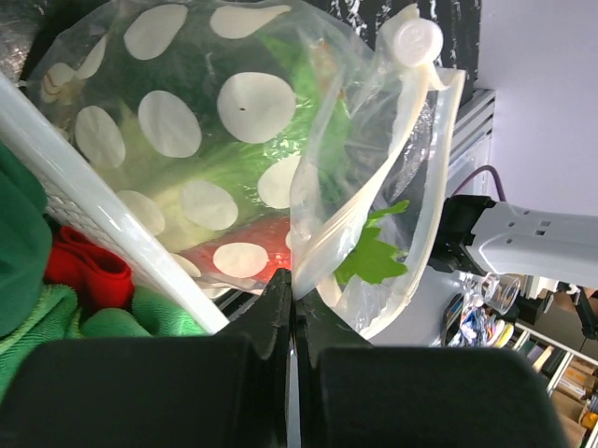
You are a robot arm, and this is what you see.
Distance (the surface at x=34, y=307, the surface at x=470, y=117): 62.3 centimeters
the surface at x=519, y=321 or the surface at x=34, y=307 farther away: The surface at x=519, y=321
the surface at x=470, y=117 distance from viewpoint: 59.1 centimeters
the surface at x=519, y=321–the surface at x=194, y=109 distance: 429.5 centimeters
